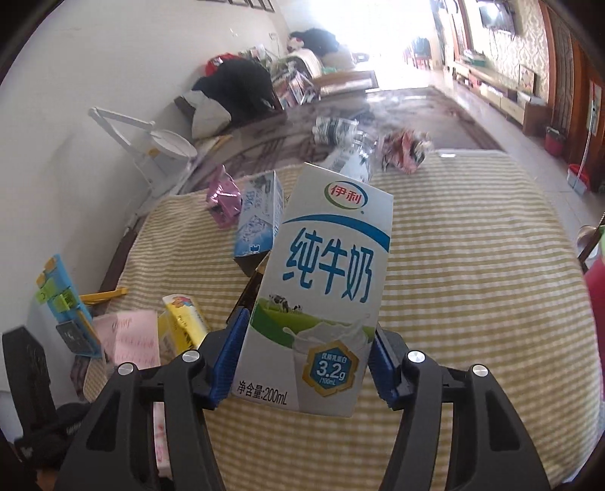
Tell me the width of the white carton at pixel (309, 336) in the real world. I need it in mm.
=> 49 mm
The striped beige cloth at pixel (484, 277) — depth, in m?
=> 0.171 m
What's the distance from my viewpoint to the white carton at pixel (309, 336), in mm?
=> 85 mm
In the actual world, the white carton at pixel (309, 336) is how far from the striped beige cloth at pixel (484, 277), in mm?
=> 190 mm
